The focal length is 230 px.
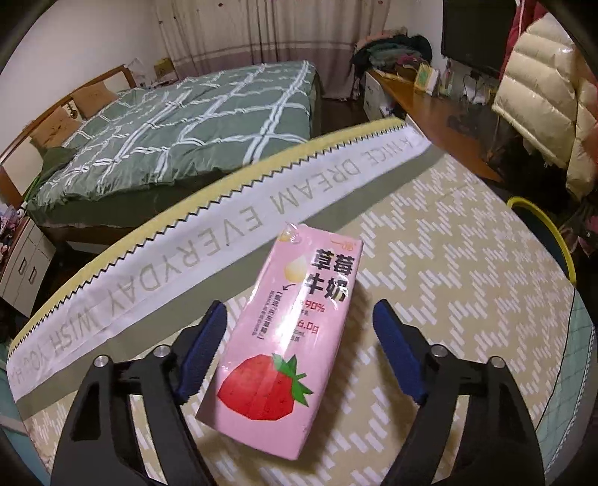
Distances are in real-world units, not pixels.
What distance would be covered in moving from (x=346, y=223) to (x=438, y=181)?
0.142 metres

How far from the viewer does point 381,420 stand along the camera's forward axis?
0.099m

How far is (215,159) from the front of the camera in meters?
0.549

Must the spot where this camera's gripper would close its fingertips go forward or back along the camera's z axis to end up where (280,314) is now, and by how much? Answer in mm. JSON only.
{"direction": "back", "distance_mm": 32}

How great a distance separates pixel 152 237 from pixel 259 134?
55.6 cm

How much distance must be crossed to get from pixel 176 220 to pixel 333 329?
141 mm

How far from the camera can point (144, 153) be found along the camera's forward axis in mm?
623

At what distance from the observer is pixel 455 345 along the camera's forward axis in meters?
0.121

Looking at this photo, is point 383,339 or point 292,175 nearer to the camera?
point 383,339

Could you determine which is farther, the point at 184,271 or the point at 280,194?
the point at 280,194

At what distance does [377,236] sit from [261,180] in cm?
10.7

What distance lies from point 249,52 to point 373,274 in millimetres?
2959

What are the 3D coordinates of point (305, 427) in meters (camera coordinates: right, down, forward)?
(0.003, 0.071, 0.070)

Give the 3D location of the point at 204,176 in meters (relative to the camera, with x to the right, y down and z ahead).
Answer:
(-0.242, -0.185, 0.551)

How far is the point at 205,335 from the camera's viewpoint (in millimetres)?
84

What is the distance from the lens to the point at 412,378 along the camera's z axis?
0.063 m

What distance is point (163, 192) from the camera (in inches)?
23.43

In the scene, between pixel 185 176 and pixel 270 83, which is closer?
pixel 185 176

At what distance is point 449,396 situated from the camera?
0.045 metres

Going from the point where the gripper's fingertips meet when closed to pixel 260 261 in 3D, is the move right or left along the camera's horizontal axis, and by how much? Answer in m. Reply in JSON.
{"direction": "left", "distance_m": 0.026}

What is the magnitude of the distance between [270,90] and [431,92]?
1067mm

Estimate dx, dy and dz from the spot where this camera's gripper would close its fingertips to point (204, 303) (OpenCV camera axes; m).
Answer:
(-0.062, 0.004, 0.014)

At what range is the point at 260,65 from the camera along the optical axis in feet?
4.895

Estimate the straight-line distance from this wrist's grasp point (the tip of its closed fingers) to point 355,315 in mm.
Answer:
41

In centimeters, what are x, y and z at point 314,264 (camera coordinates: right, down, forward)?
(0.9, 0.9, 11.3)

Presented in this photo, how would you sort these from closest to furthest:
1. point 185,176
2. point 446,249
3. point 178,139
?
point 446,249
point 185,176
point 178,139

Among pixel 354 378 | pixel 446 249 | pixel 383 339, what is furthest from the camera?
pixel 446 249
